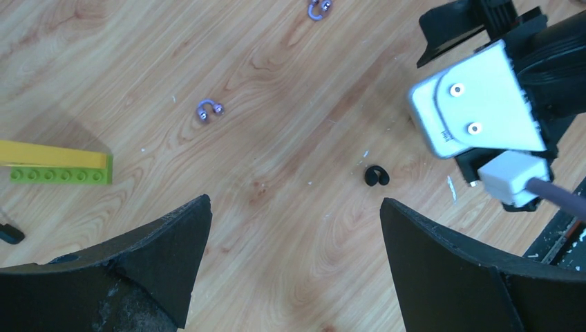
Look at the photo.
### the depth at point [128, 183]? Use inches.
12.5

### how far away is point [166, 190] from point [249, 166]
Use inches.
3.6

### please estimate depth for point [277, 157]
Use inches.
12.9

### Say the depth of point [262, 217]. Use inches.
12.8

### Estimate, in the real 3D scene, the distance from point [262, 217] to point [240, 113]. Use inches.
4.6

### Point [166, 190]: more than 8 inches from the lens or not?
Yes.

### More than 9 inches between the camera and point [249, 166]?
Yes.

